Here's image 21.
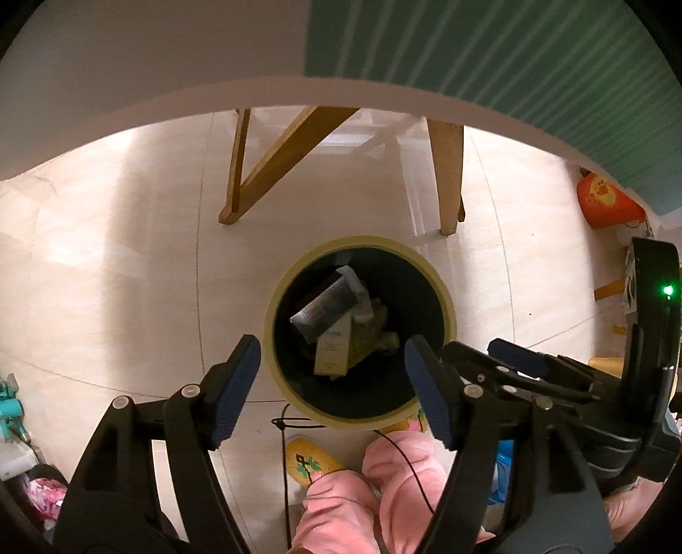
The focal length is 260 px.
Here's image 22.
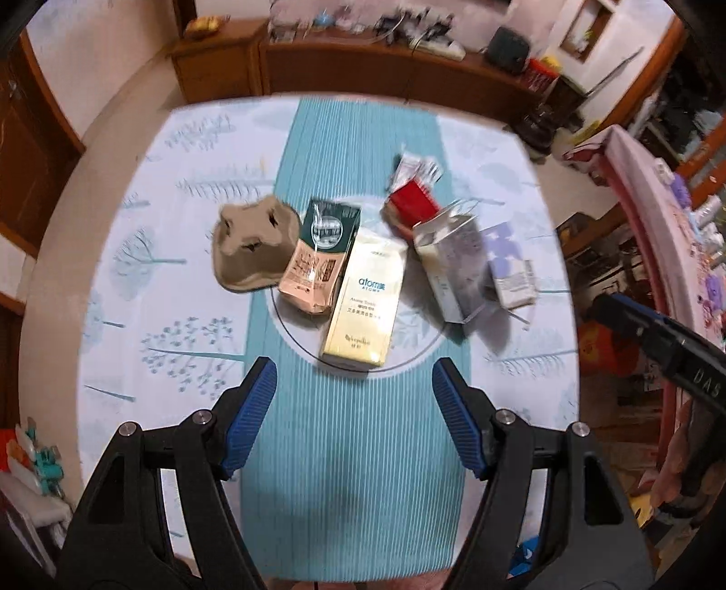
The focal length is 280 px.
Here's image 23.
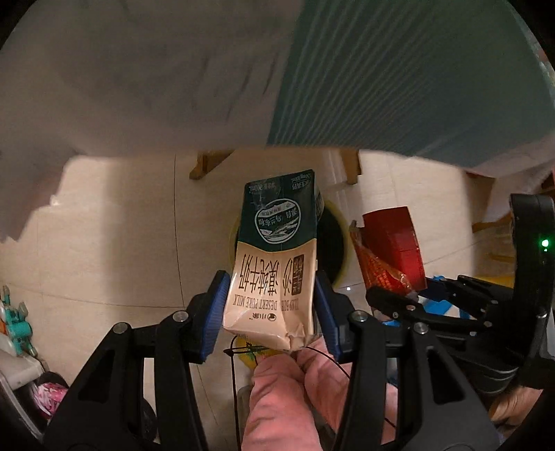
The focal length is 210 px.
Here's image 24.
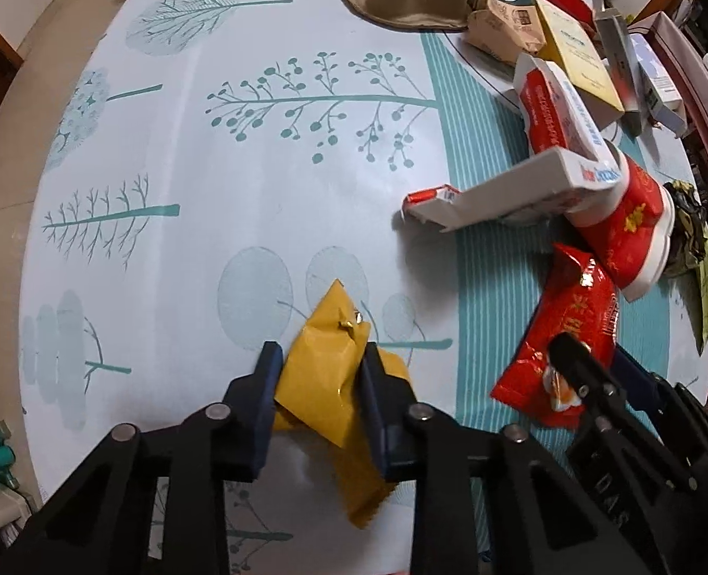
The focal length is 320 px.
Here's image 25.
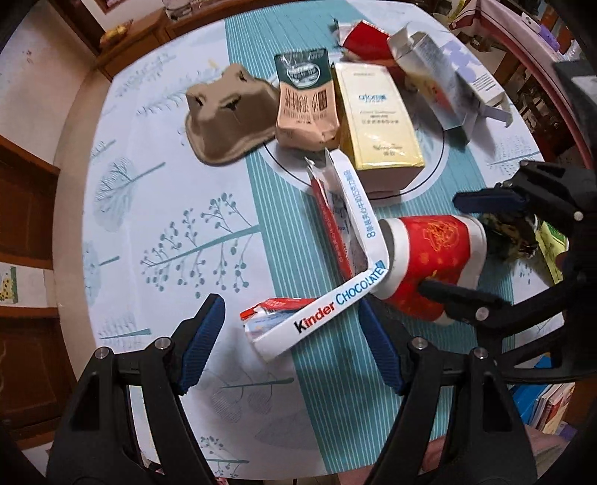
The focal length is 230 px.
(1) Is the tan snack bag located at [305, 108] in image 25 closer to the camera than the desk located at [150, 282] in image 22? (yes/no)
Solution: yes
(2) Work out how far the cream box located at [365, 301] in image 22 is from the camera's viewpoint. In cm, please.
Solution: 23.5 centimetres
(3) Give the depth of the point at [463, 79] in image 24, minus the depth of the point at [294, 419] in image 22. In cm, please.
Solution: -10.3 centimetres
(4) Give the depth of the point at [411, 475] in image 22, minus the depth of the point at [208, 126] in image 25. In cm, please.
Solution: 5.6 centimetres
